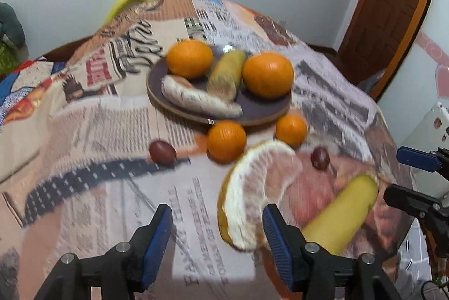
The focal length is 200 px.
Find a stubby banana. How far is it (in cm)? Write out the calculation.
Position in the image: (225, 74)
Edges: (212, 68), (241, 78)
Size in the image = sqrt((241 - 212)^2 + (78 - 68)^2) = 31 px
Actual size: about 3.7 cm
Depth = focal length * actual size / size in the image = 200 * 3.7 / 31 = 23.9 cm
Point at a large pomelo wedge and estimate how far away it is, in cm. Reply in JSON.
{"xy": [250, 188], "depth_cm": 15.1}
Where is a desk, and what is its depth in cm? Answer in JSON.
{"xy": [87, 175], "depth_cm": 14.9}
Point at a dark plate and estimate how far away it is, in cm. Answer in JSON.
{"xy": [263, 109], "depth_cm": 23.4}
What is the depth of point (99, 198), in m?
0.141
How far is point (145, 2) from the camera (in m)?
0.481
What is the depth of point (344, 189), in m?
0.156
